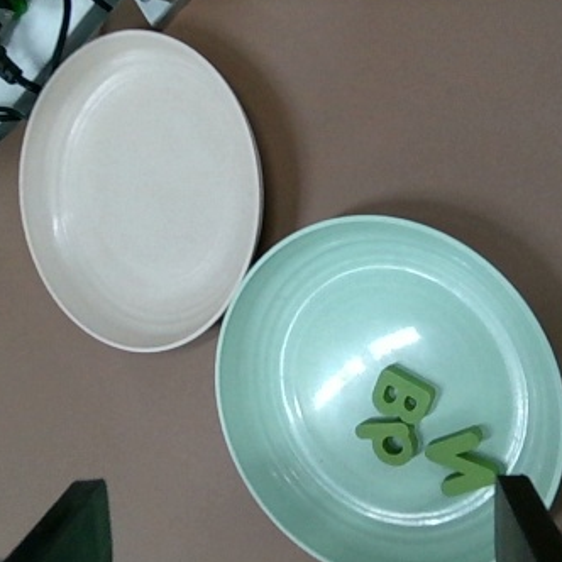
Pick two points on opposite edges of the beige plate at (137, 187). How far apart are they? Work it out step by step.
Physical size ≈ 19.7 cm
Edges: (141, 31), (141, 351)
Size in pixels = 351 - 31 = 320 px
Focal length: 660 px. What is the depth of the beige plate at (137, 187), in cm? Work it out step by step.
Distance from the camera = focal length × physical size / size in pixels = 660 × 19.7 / 320 = 40.6 cm
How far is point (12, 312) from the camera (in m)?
0.50
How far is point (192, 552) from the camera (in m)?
0.45
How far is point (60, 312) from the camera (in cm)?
47.9
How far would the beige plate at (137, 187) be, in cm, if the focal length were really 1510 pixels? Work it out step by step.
Distance from the camera = focal length × physical size / size in pixels = 1510 × 19.7 / 320 = 93.0 cm
